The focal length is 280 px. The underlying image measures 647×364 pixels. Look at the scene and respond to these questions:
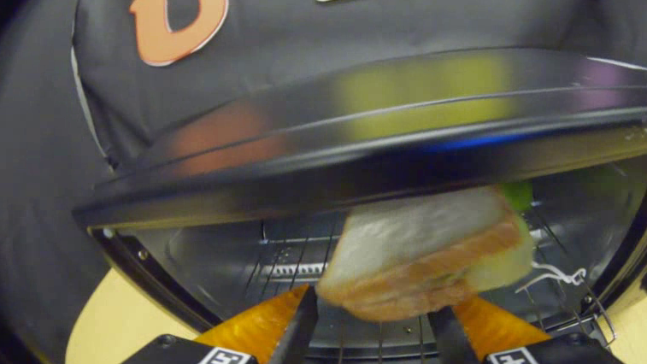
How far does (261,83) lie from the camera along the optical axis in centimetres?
49.1

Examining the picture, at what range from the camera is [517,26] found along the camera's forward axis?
1.154 feet

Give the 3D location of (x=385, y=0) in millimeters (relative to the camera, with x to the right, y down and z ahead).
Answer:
(91, -375, 392)

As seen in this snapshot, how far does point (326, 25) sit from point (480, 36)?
28.1cm

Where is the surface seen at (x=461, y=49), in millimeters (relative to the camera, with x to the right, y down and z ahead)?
(232, -274, 400)

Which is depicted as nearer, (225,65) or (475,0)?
(475,0)

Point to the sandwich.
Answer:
[424,253]

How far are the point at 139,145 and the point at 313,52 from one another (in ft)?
1.659

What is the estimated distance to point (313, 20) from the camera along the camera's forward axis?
42.9 centimetres

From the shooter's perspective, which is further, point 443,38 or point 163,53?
point 163,53

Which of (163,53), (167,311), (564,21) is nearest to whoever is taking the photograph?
(167,311)

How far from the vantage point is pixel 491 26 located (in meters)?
0.366

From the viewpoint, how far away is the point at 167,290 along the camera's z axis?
11.8 cm

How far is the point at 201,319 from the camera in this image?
0.134 m

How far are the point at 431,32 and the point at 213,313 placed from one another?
53.1 centimetres

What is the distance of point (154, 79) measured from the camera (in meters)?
0.525

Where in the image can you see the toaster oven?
[411,150]

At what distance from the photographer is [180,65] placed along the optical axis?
19.76 inches

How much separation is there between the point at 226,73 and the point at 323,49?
7.83 inches
